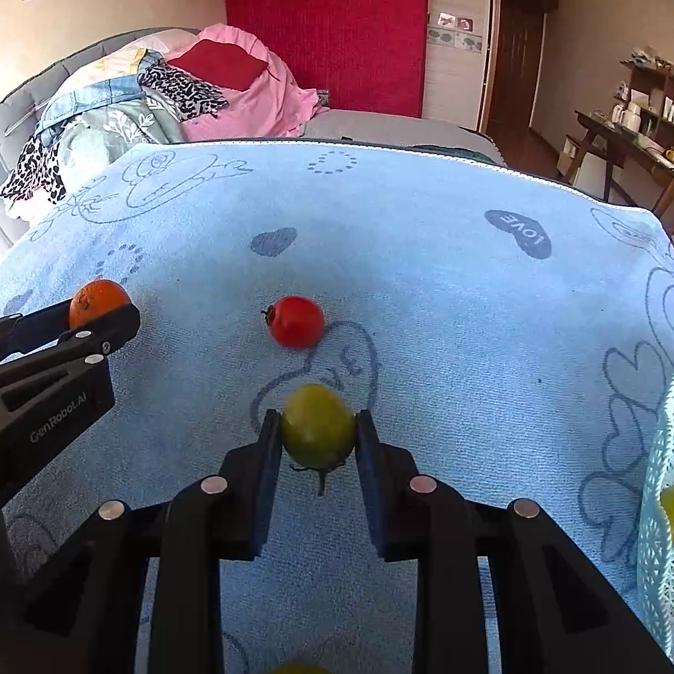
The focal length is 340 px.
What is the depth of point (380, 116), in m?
1.76
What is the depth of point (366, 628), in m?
0.10
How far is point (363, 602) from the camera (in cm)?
10.7
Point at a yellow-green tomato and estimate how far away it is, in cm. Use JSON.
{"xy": [317, 438], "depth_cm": 10.7}
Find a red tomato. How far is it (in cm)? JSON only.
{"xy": [295, 321], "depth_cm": 17.5}
